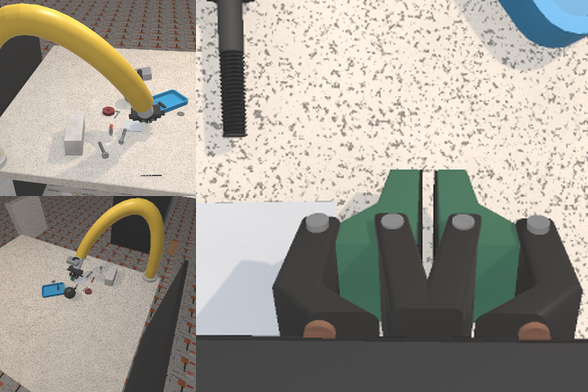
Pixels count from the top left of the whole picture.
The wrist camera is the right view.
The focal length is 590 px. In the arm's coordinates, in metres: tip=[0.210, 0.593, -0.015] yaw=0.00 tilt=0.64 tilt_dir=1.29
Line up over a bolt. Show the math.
Bolt: at (230, 37)
Where the gripper would land if lowered straight down: (421, 205)
Gap right in the image ≈ -0.048 m
Gap up in the image ≈ 0.039 m
Image right, in the arm's axes = (cos(yaw), sin(yaw)) = (cos(0.00), sin(0.00)) = (1.000, 0.000)
Image up, in the arm's axes = (-sin(yaw), cos(yaw)) = (0.000, 1.000)
Move = gap right × image right + gap up × image up = -0.048 × (1.000, 0.000) + 0.039 × (0.000, 1.000) = (-0.048, 0.039) m
New position = tip + move = (0.210, 0.593) + (-0.048, 0.039) = (0.162, 0.632) m
Distance to move = √((-0.048)² + 0.039²) = 0.062 m
Lined up before the move (within 0.02 m)? 0.062 ≥ 0.02, so no
